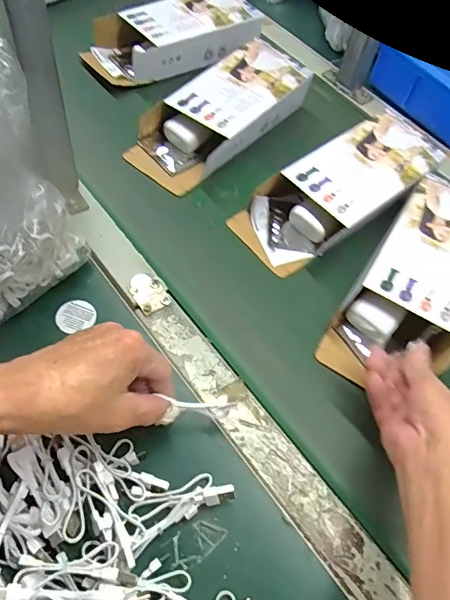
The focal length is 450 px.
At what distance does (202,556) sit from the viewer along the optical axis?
317 millimetres

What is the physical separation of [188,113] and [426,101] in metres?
0.333

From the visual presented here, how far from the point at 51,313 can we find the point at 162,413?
6.08 inches

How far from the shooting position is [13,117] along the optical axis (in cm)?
33.8

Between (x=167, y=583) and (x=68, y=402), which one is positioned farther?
(x=167, y=583)

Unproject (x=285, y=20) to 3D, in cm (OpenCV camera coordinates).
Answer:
(10.6, -48.6, 77.5)

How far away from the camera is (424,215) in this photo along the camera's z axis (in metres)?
0.466

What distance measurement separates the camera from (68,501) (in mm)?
304

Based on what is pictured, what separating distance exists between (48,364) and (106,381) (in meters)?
0.036

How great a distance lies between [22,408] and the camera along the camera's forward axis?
248 millimetres

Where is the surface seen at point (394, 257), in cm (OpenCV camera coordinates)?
(16.5, -4.2, 43.2)

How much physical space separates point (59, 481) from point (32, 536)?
0.036m

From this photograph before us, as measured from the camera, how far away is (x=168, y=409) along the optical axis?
327mm

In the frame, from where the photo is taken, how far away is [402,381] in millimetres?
375

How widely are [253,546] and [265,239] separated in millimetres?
299

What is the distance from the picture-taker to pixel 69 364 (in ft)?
0.893

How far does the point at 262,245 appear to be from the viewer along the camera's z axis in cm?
48.7

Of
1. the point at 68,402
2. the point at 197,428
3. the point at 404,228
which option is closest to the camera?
the point at 68,402

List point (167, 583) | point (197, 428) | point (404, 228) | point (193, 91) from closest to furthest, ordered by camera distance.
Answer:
point (167, 583) → point (197, 428) → point (404, 228) → point (193, 91)

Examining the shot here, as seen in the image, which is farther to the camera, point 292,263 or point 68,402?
point 292,263

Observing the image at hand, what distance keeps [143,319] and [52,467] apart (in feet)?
0.489

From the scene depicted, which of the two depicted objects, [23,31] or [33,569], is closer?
[33,569]

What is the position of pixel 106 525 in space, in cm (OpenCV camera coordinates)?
(-8.0, 15.2, 29.9)
